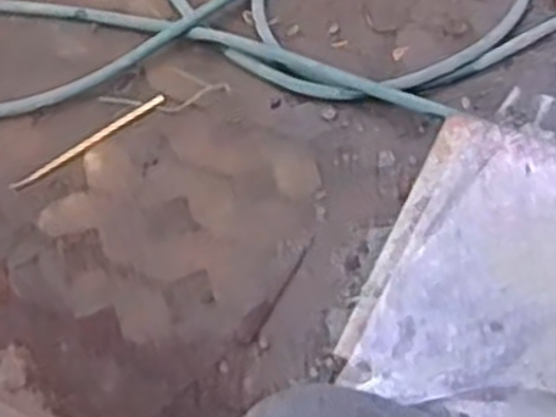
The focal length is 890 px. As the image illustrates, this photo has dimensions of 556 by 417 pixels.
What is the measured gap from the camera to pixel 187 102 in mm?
1178

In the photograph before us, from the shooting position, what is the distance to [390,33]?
1176 millimetres

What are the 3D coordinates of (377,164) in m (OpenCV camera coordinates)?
(0.122, -0.054, 1.079)

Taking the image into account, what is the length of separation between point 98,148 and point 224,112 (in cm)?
16.2

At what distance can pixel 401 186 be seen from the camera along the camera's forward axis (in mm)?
1057

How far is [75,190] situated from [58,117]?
0.386 ft

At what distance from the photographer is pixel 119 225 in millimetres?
1121

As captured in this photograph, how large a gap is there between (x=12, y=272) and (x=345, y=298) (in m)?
0.40

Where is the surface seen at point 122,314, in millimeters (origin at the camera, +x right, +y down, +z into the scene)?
(-167, 116, 1060)

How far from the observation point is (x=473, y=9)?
1161mm

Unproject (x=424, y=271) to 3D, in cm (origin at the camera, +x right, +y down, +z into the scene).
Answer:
(15.6, 6.6, 93.5)

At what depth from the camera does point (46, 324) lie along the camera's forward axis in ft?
3.55

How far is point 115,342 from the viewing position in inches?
41.22

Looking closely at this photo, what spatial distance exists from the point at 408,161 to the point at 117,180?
359mm

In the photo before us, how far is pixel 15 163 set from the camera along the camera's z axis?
1.20m

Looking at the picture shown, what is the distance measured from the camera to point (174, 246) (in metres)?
1.09
